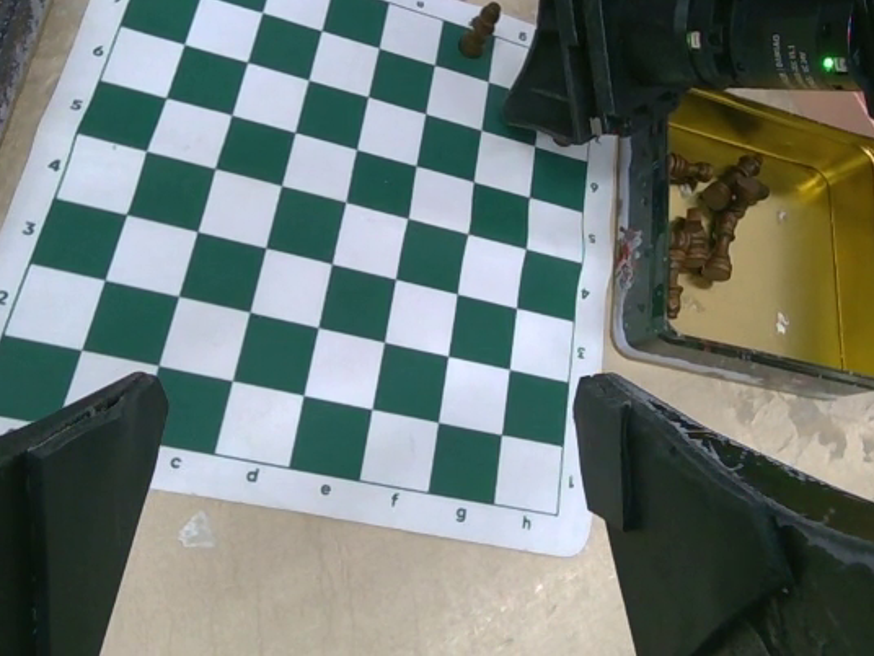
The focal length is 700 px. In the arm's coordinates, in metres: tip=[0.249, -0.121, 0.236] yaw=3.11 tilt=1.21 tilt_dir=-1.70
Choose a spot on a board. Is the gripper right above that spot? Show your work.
Board: pixel (295, 240)
Spot straight below the gripper: (282, 474)
Error right in the picture ≈ -0.002 m
Error up in the picture ≈ 0.124 m
Picture right, in the arm's axes = (cos(yaw), sin(yaw)) = (cos(3.11), sin(3.11)) = (-1.000, 0.032)
Picture up, in the arm's axes = (-sin(yaw), cos(yaw)) = (-0.032, -1.000)
Move = error right × picture right + error up × picture up = -0.002 × (-1.000, 0.032) + 0.124 × (-0.032, -1.000) = (-0.002, -0.124) m
New position = tip + move = (0.249, -0.121) + (-0.002, -0.124) = (0.247, -0.245) m
Distance to move = √((-0.002)² + (-0.124)²) = 0.124 m
Lined up (within 0.02 m)? 0.124 ≥ 0.02, so no
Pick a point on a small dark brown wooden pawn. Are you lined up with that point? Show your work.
Small dark brown wooden pawn: pixel (483, 23)
Spot straight below the gripper: (282, 474)
Error right in the picture ≈ 0.099 m
Error up in the picture ≈ 0.265 m
Picture right, in the arm's axes = (cos(yaw), sin(yaw)) = (cos(3.11), sin(3.11)) = (-1.000, 0.032)
Picture up, in the arm's axes = (-sin(yaw), cos(yaw)) = (-0.032, -1.000)
Move = error right × picture right + error up × picture up = 0.099 × (-1.000, 0.032) + 0.265 × (-0.032, -1.000) = (-0.107, -0.262) m
New position = tip + move = (0.249, -0.121) + (-0.107, -0.262) = (0.142, -0.383) m
Distance to move = √((-0.107)² + (-0.262)²) = 0.283 m
Lined up (within 0.02 m)? 0.283 ≥ 0.02, so no
